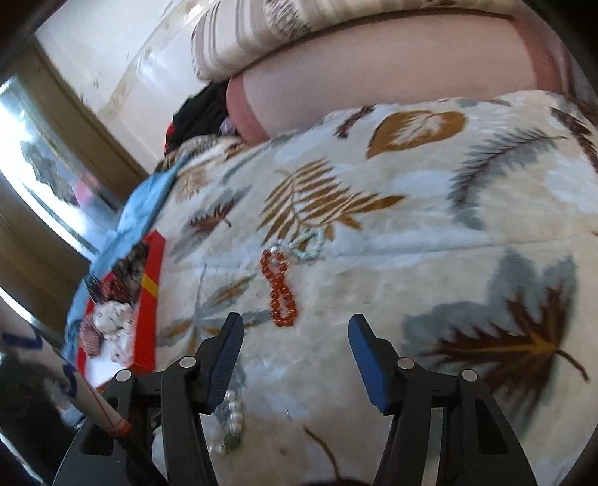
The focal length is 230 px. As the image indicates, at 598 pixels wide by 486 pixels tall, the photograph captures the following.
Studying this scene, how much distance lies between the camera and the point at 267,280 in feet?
0.67

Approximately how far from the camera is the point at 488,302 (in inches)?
4.12

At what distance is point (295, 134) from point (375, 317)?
0.38m

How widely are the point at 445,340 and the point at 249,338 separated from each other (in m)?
0.14

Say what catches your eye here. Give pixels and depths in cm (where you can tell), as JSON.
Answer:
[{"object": "red-rimmed box", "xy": [150, 299], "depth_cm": 26.3}, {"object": "red bead bracelet", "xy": [280, 288]}, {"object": "pale bead bracelet", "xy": [308, 247]}]

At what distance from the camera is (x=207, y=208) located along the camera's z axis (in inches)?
14.29

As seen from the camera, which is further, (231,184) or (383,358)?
(231,184)

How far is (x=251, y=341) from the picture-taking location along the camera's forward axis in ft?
0.58

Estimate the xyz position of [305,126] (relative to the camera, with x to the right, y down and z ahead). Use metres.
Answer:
(0.021, -0.275, 0.423)

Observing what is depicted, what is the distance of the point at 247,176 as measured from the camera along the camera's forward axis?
359mm

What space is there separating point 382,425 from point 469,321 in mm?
80

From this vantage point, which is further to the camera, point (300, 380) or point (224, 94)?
point (224, 94)

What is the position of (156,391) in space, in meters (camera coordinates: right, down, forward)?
(-0.050, 0.048, 0.061)

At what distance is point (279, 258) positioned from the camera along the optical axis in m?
0.21

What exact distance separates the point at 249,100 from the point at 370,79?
0.890ft

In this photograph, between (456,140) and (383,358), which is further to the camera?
(456,140)

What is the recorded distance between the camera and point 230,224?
0.28m

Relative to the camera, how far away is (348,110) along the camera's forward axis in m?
0.36
